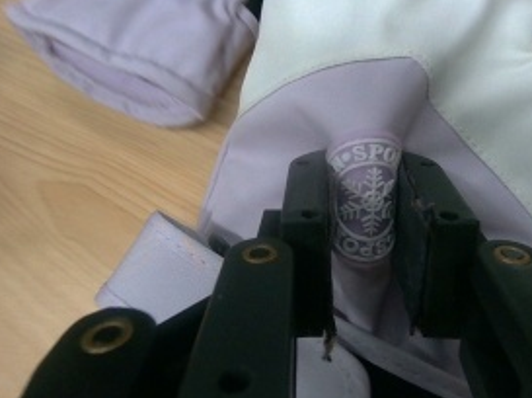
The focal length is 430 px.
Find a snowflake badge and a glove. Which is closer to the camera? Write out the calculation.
Snowflake badge: pixel (363, 160), depth ≈ 9.2 cm
Glove: pixel (139, 26), depth ≈ 17.5 cm
Depths: 9.2 < 17.5
Answer: snowflake badge
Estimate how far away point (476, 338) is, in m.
0.071
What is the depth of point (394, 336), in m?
0.091
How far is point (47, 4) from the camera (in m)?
0.184
